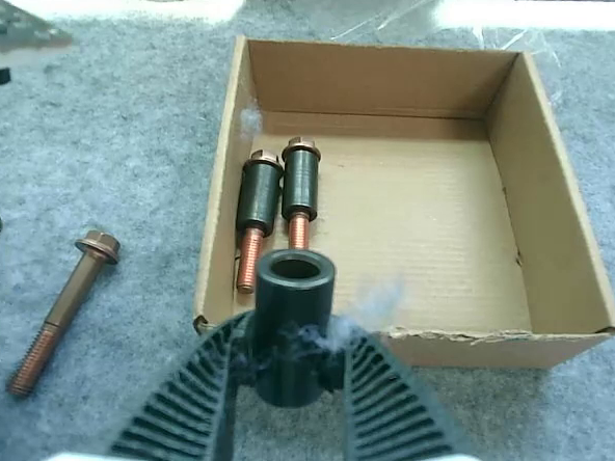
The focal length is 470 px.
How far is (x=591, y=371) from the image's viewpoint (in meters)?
0.208

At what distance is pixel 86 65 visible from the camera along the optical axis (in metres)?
0.297

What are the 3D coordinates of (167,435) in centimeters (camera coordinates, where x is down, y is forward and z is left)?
(3.7, 8.5, 2.5)

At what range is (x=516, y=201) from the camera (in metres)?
0.239

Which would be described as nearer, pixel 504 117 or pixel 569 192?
pixel 569 192

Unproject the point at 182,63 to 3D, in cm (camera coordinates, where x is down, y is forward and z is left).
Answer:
(-10.6, 30.2, 7.9)

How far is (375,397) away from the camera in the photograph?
0.095 m

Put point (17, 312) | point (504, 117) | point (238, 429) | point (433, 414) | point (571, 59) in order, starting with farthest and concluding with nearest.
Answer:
1. point (571, 59)
2. point (504, 117)
3. point (17, 312)
4. point (238, 429)
5. point (433, 414)

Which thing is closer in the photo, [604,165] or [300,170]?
[300,170]

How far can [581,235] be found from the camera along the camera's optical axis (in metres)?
0.185

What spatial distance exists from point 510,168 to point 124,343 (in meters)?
0.209

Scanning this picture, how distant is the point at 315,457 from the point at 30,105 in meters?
0.248

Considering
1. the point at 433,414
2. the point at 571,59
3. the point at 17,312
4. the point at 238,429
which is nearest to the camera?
the point at 433,414

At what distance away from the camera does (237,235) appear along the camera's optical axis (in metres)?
0.223

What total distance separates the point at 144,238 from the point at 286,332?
14.8 centimetres

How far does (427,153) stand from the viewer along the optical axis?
26.8 centimetres

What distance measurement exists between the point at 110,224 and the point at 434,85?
0.618ft

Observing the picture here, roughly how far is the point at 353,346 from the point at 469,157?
0.623 ft

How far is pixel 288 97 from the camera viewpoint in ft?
0.888

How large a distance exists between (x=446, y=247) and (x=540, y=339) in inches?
3.01

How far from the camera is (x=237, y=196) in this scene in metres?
0.224

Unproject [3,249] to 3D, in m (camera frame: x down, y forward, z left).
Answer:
(0.009, 0.227, 0.145)
